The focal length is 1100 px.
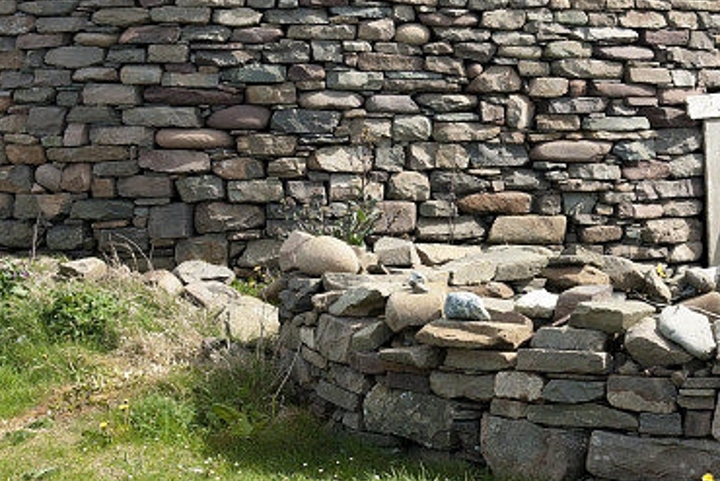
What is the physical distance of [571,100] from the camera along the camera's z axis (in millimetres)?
10124

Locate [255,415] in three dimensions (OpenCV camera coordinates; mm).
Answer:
(-629, 1068, 6814)

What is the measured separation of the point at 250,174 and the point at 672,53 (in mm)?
4241

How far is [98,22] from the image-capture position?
10.1 metres

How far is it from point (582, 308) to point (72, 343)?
3952 millimetres

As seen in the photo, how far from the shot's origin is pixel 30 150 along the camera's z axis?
10.3 m

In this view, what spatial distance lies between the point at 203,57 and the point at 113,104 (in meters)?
0.92

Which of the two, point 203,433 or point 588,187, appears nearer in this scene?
point 203,433

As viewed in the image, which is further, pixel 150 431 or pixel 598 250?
pixel 598 250

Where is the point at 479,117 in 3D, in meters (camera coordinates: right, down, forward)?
(1.10, -1.13, 10.00)

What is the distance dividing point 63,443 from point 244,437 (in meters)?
1.08

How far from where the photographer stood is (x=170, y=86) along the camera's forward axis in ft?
32.5

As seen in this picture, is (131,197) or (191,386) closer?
(191,386)

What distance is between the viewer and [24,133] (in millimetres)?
10271

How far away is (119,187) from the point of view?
10.0m

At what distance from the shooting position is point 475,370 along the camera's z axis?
5.95 m

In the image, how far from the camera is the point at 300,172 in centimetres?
976

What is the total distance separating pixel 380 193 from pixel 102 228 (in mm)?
2513

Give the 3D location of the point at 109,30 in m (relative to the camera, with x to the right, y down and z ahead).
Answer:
(-2.25, -1.90, 10.09)

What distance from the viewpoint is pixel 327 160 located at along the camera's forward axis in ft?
32.0

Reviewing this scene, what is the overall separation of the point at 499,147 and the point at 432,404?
4425 mm
